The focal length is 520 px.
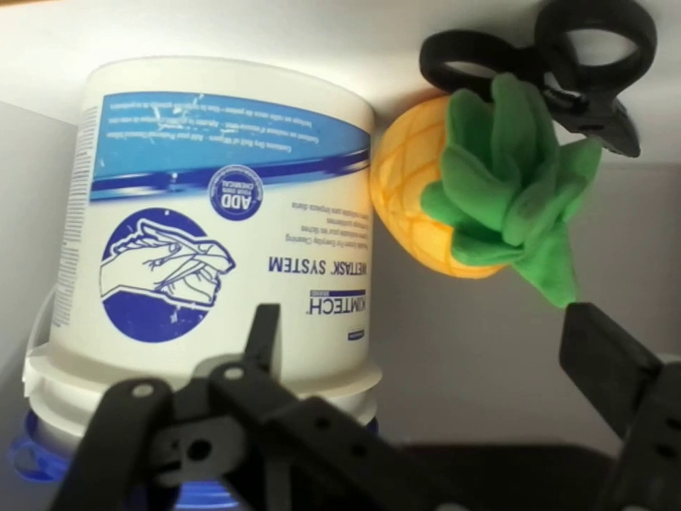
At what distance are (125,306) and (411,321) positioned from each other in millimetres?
258

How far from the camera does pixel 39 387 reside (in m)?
0.241

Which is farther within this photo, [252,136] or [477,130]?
[252,136]

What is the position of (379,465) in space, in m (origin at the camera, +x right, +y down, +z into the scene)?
(0.006, 0.033, 0.081)

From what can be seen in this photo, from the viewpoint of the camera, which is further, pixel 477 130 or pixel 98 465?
pixel 477 130

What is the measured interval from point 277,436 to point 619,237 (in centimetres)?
35.8

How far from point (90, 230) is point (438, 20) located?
166 mm

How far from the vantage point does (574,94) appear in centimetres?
21.8

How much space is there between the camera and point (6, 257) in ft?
1.072

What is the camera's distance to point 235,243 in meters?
0.216

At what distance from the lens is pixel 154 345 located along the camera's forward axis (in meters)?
0.212

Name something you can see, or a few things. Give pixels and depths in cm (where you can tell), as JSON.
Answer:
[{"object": "white wipes tub", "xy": [166, 263], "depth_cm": 21.3}, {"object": "pineapple plush toy", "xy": [414, 184]}]

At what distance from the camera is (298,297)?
227mm

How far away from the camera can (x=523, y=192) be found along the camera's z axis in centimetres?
15.7

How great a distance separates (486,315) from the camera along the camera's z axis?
40.6 centimetres

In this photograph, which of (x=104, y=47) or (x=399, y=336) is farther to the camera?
(x=399, y=336)

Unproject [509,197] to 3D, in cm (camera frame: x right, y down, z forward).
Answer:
(5.0, -1.7, 15.7)

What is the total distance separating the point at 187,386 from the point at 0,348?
0.280 meters
